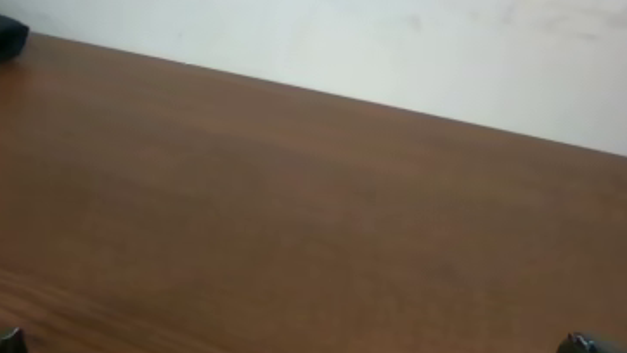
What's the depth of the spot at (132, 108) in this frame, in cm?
54.9
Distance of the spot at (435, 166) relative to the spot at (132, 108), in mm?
298
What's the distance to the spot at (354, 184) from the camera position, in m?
0.478
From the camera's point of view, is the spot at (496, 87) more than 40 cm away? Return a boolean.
True
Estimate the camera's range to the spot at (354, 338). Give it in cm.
33.2
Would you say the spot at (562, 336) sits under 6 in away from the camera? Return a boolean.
False
